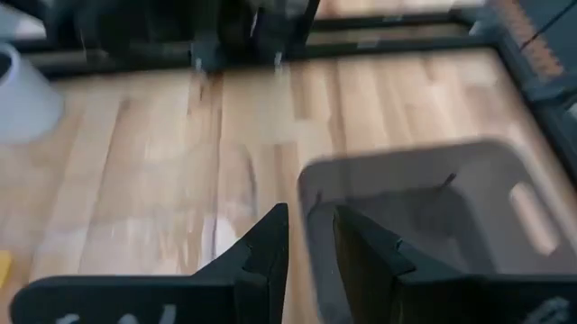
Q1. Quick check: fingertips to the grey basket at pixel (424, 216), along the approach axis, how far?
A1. 169 millimetres

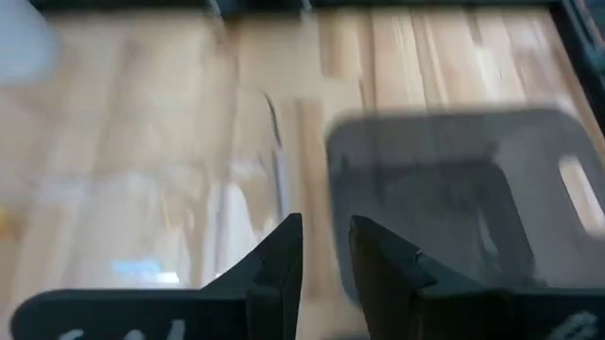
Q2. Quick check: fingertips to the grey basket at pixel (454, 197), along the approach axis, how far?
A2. 164 millimetres

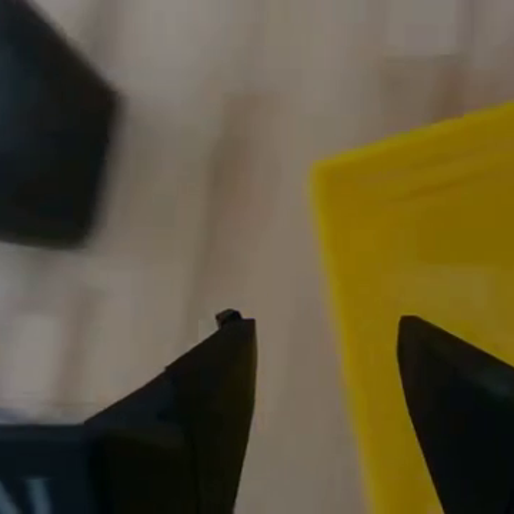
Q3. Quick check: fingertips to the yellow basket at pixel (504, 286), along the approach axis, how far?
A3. 123 millimetres

